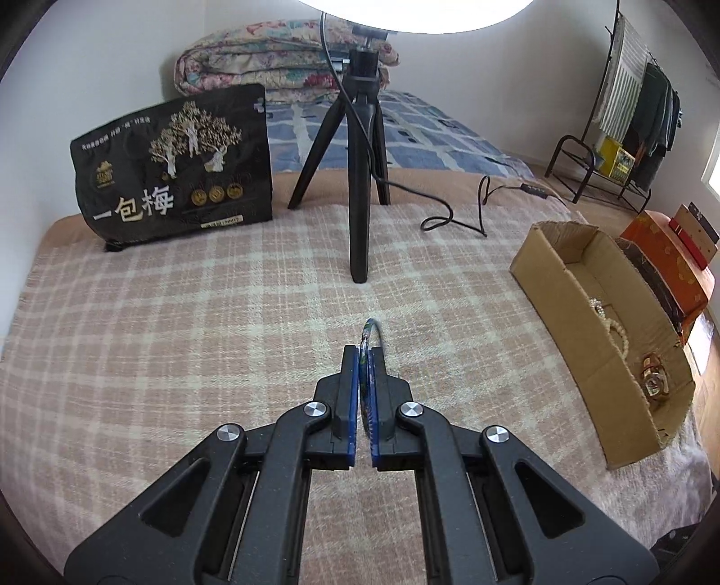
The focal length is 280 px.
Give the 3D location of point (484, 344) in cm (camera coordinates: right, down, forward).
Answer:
(10.5, 5.1, 21.4)

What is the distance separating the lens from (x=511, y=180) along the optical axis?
46.3cm

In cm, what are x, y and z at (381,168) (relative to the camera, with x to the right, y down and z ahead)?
(2.3, -12.5, 28.1)

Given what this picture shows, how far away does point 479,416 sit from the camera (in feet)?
0.559

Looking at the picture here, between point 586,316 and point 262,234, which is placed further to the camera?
point 262,234

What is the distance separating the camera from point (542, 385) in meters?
0.188

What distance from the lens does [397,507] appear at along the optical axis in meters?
0.126

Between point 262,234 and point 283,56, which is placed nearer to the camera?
point 262,234

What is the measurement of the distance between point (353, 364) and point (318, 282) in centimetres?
14.2

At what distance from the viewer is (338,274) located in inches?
9.85

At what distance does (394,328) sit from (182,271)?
0.206 m

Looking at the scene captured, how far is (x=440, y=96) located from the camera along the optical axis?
4.196 ft

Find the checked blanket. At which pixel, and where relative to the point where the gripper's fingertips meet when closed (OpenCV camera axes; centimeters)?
(180, 337), offset (-14.3, 0.8, 5.4)

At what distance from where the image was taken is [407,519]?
12.1cm

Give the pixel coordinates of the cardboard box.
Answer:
(562, 288)

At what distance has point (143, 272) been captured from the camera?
22.0 centimetres

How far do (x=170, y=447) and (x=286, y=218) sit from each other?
9.99 inches

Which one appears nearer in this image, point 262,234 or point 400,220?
point 262,234

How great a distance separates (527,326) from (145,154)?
0.414m
